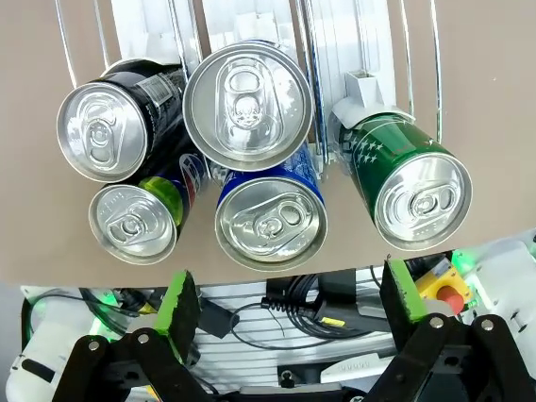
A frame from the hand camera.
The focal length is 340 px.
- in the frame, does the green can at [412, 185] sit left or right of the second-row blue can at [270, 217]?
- Right
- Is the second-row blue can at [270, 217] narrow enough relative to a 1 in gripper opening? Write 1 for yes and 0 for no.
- 0
